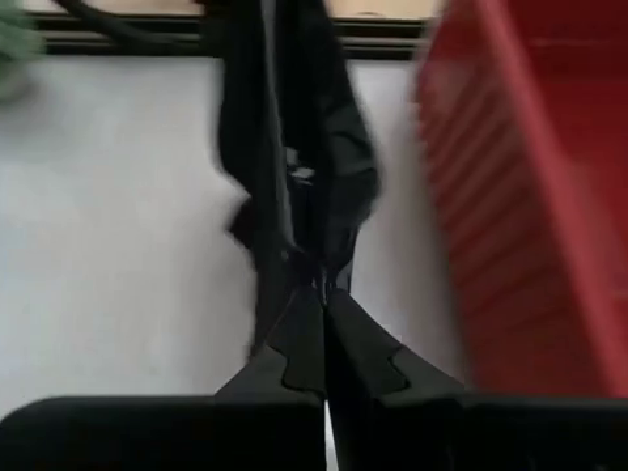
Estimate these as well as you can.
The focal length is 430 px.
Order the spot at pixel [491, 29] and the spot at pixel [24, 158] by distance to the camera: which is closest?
The spot at pixel [491, 29].

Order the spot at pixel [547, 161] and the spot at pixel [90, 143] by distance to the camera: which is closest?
The spot at pixel [547, 161].

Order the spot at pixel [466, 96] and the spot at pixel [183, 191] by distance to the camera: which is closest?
The spot at pixel [466, 96].

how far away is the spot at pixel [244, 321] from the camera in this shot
45.7 cm.

